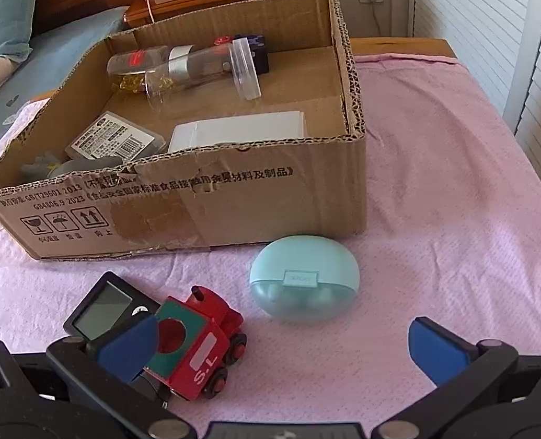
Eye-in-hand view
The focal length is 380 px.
**Question:** Length of the straight line joining the case seen at (304, 285) and the open cardboard box seen at (220, 204)? Answer in a sentence.
**Answer:** The actual distance between the case seen at (304, 285) and the open cardboard box seen at (220, 204) is close to 6.2 cm.

**Question:** Could you estimate how far the open cardboard box seen at (220, 204) is from the camera? Answer in a sentence.
**Answer:** The open cardboard box seen at (220, 204) sits 21.0 cm from the camera.

**Question:** what is distance between the timer seen at (105, 306) and the surface at (362, 170)
Answer in a sentence.
**Answer:** The estimated distance from the surface at (362, 170) to the timer seen at (105, 306) is 17.2 cm.

**Question:** What is the depth value of the train seen at (199, 351)? Answer in a sentence.
**Answer:** The estimated depth of the train seen at (199, 351) from the camera is 16.2 cm.

**Question:** Range to the case seen at (304, 285)? Answer in a sentence.
**Answer:** The distance from the camera to the case seen at (304, 285) comes out to 19.8 cm.

**Question:** Which one is farther, camera-wise: the surface at (507, 197) or the surface at (362, 170)? Answer in a sentence.
**Answer:** Seen from the camera, of the surface at (507, 197) and the surface at (362, 170) the further one is the surface at (507, 197).

